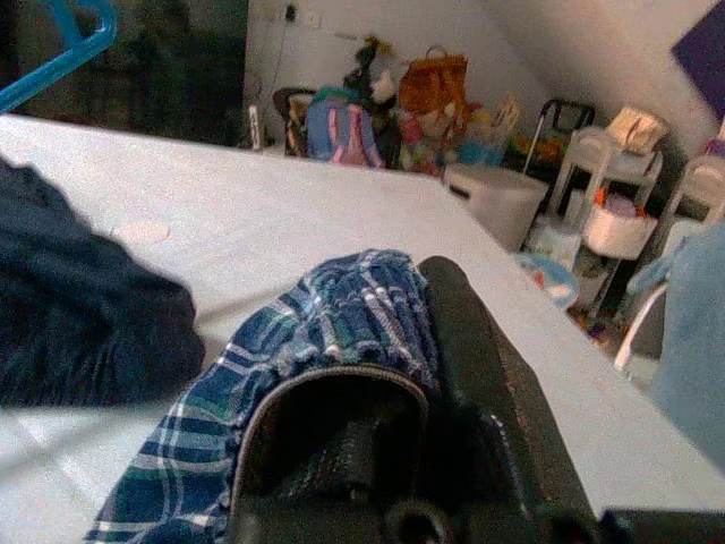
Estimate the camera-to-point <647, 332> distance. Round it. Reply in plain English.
Approximately 68 centimeters.
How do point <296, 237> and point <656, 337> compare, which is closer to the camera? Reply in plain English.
Point <296, 237> is closest.
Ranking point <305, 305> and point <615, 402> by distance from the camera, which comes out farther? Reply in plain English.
Farther: point <615, 402>
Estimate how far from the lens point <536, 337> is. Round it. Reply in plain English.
Depth: 39 centimeters.
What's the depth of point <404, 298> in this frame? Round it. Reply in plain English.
It's about 7 centimeters away.
